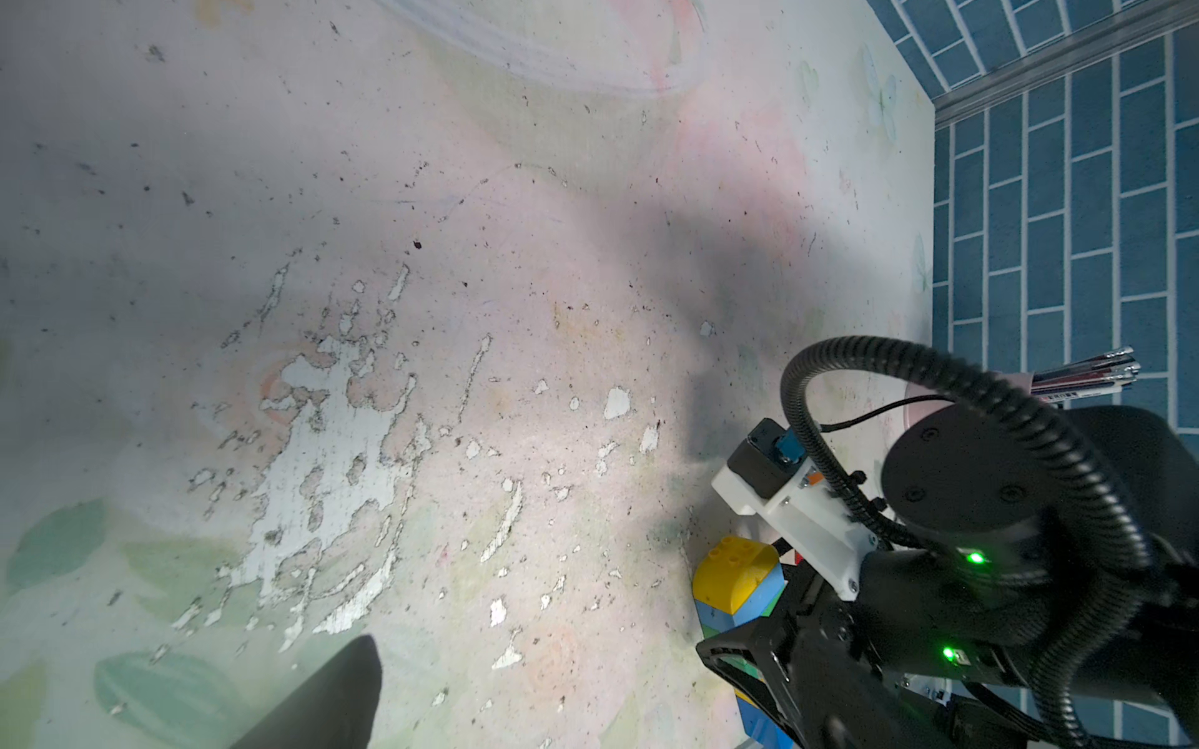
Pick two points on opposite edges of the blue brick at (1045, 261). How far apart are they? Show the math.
True size ≈ 12.0 cm
Endpoints: (1045, 218), (1045, 306)
Apparent size = 306 − 218 = 88 px
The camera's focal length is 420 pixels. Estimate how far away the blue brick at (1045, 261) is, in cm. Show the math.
Depth = focal length × true size / apparent size = 420 × 12.0 / 88 = 57.3 cm
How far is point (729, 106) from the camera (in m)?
0.330
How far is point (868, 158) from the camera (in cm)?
49.3
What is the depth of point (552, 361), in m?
0.230
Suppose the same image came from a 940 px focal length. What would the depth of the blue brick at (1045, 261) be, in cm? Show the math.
Depth = focal length × true size / apparent size = 940 × 12.0 / 88 = 128.2 cm
